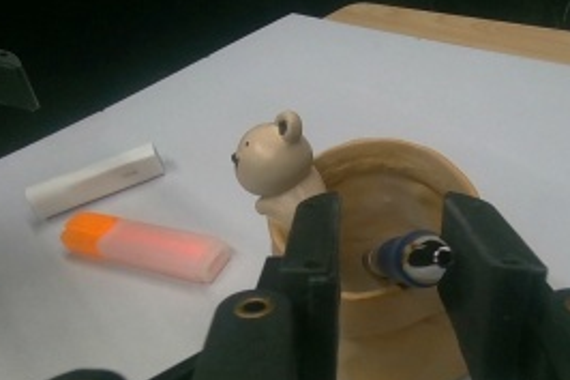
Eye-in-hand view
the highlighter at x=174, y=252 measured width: 3 cm
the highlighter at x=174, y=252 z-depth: 25 cm
